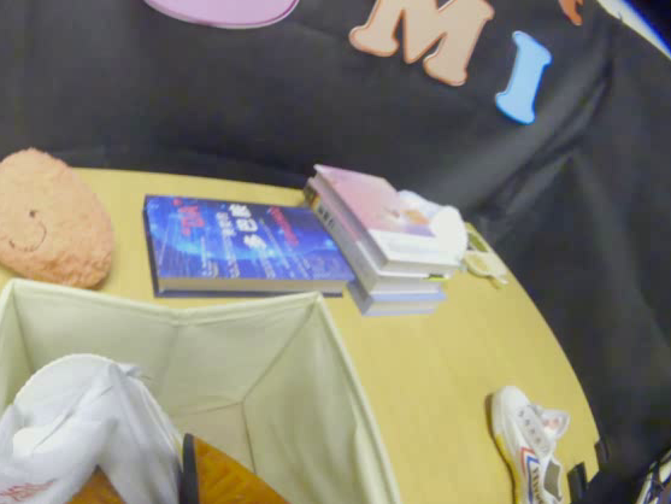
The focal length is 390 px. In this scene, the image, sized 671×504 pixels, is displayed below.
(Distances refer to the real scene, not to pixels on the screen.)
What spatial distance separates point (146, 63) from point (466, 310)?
0.716m

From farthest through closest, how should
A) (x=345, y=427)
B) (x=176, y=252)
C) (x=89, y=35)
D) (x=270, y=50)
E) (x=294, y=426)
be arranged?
(x=270, y=50) > (x=89, y=35) > (x=176, y=252) > (x=294, y=426) > (x=345, y=427)

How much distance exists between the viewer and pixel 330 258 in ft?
1.723

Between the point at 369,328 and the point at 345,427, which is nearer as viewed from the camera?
the point at 345,427

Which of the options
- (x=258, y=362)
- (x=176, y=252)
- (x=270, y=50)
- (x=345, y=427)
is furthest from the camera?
(x=270, y=50)

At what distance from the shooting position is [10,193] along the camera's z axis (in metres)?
0.289

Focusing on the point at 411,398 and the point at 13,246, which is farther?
the point at 411,398

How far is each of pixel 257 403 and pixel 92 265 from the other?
0.702ft

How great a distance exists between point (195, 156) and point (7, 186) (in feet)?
1.423

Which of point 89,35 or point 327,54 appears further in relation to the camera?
point 327,54

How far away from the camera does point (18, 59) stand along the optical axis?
0.415 m

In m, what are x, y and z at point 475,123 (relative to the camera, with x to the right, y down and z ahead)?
(0.384, -0.363, 0.914)

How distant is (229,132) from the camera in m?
0.697

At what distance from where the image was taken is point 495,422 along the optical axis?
1.535 feet

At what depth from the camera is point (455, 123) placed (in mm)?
894

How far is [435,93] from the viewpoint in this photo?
817 mm

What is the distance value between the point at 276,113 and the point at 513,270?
0.907 m

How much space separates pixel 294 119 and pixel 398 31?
1.051ft

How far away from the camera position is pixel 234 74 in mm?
623

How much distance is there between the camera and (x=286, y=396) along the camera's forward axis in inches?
10.22

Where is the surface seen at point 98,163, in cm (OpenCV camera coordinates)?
(-41.6, -20.2, 61.6)

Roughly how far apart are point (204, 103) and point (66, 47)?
26.7 centimetres

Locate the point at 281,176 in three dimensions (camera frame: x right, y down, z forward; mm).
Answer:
(-105, -180, 815)
